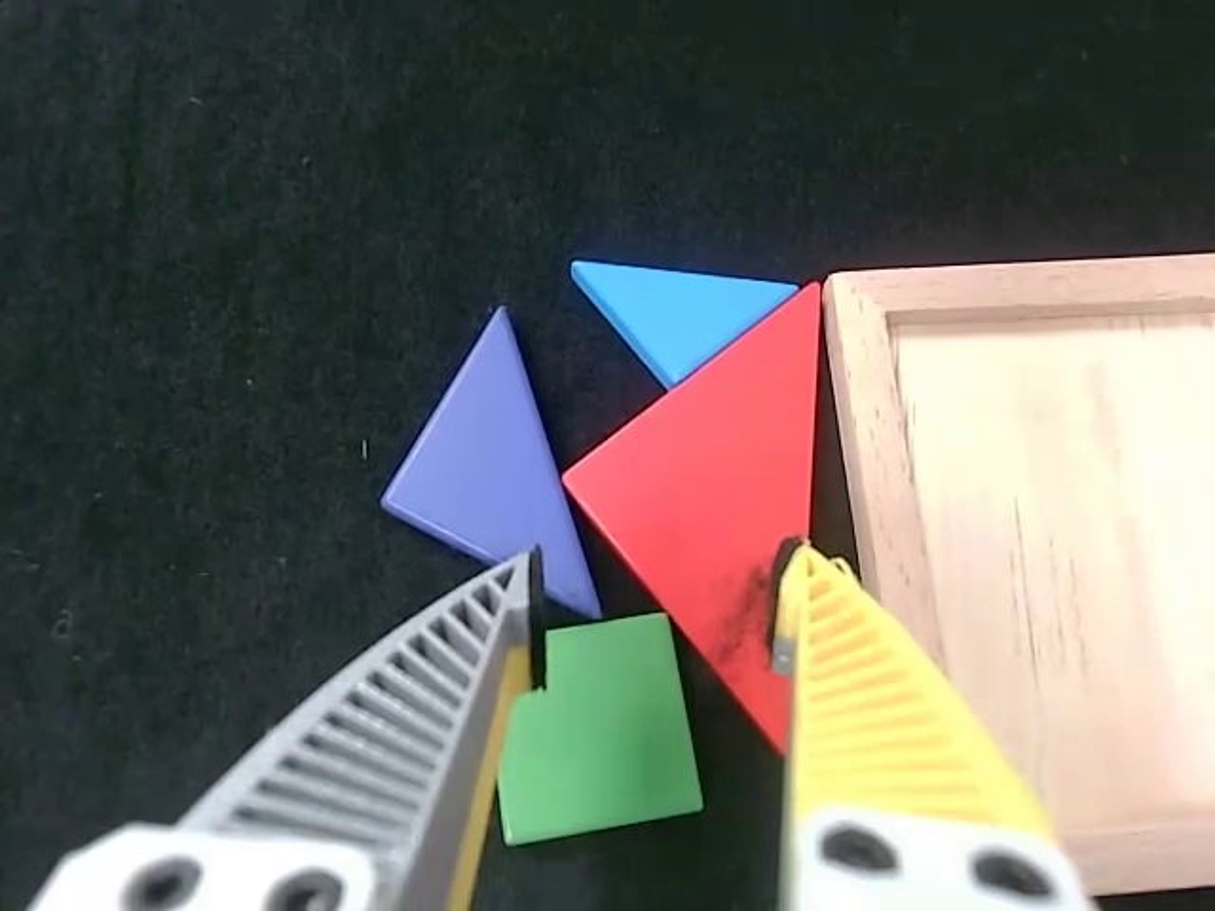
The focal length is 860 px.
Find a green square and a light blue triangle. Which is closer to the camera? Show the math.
Green square: at (591, 729), depth ≈ 15.3 cm
Light blue triangle: at (680, 312), depth ≈ 17.7 cm
Depths: 15.3 < 17.7
Closer to the camera: green square
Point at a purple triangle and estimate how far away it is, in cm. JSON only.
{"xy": [485, 465], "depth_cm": 16.6}
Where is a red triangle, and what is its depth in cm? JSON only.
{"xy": [714, 503], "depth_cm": 16.5}
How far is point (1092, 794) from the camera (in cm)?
16.0
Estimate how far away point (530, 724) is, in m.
0.153
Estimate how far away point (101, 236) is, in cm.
18.8
